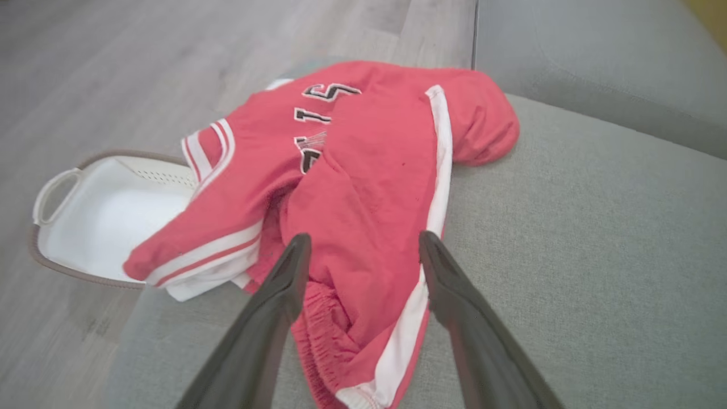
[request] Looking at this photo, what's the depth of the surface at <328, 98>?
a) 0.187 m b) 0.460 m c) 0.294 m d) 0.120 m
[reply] c)
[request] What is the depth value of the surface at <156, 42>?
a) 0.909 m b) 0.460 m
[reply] a)
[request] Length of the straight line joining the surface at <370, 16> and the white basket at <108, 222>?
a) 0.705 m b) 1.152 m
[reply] b)
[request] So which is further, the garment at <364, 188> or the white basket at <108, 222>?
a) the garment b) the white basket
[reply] b)
